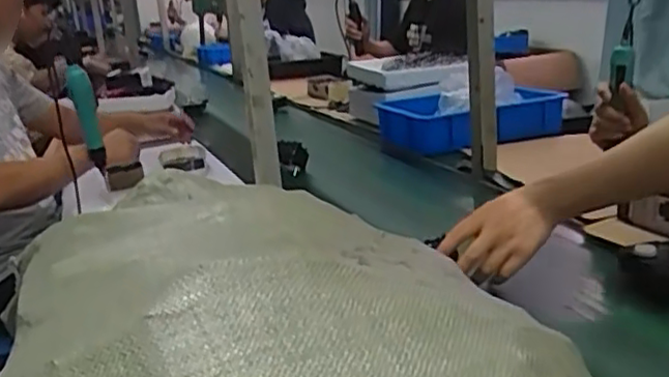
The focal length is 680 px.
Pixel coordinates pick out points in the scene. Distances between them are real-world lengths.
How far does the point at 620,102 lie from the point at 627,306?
2.308 ft

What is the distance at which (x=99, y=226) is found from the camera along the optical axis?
82.3cm

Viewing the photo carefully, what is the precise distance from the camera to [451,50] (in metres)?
2.66

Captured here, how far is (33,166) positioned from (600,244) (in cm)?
136.7

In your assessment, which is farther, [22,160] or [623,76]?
[22,160]

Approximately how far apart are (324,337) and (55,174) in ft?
4.79

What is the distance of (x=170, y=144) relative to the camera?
1.99m

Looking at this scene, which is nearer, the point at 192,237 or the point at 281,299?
the point at 281,299

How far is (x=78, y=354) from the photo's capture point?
0.47 metres

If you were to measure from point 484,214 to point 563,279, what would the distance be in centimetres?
17.4

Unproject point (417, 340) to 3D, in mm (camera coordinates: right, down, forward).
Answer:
(58, 105, 473)

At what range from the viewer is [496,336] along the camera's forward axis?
48.1cm

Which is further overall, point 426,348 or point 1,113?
point 1,113

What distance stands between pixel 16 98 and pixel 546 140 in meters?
1.48

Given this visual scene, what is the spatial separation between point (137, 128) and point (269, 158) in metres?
0.76

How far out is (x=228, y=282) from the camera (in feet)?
1.64

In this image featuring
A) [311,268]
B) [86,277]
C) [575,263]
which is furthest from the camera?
[575,263]

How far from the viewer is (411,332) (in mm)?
479

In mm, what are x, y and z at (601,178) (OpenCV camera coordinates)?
(401, -15, 1025)

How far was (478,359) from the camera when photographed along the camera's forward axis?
0.46m

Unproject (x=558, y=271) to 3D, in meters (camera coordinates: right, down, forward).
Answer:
(0.344, 0.128, 1.045)

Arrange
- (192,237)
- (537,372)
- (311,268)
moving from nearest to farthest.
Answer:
(537,372) → (311,268) → (192,237)

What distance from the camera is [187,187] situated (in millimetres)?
894
